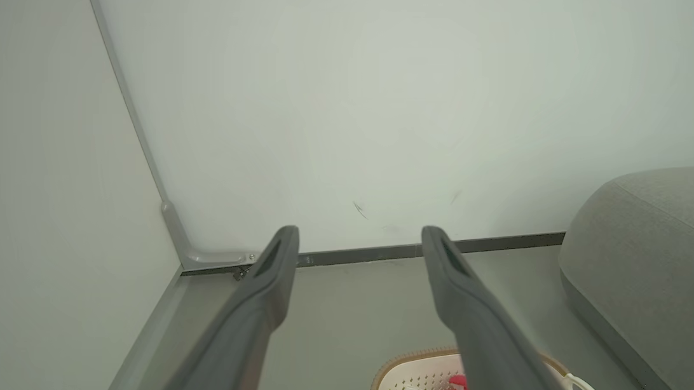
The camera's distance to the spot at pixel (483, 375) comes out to 58mm.
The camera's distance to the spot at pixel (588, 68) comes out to 679mm.
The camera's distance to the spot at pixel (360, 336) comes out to 666mm.
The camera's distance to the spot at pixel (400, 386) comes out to 459mm.
